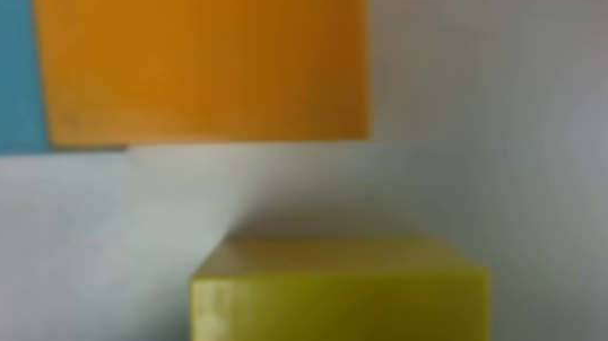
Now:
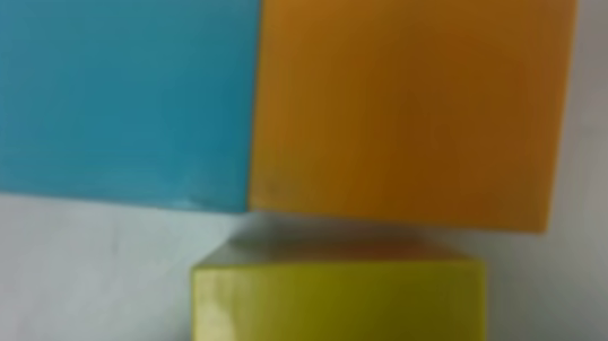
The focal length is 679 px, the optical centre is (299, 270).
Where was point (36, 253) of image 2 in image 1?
out of view
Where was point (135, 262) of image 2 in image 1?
[1, 232]
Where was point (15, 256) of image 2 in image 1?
out of view
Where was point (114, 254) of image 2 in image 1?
out of view
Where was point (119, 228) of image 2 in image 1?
out of view
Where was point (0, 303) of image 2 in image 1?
out of view
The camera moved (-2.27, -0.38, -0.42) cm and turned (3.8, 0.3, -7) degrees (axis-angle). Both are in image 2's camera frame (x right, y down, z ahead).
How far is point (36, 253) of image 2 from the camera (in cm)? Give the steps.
Match in image 1: out of view, so can't triangulate
Depth by eye ≈ 12.8 cm
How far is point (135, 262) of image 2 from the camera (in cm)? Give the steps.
Match in image 1: (1, 232)
Lens distortion: small
With the camera's turn undone = (1, 232) rotated by (-3.8, -0.3, 7) degrees = (2, 241)
Parallax in x = 2 − 135 = -133 px
Pixels from centre = 2 − 299 = -297 px
Depth = (focal length × move right − pixels from centre × move ahead) / parallax = (679 × (-2.27) − (-297) × (-0.42)) / (-133) = (-1541.33 − 124.74) / (-133) = -1666.07 / (-133) = 12.5 cm
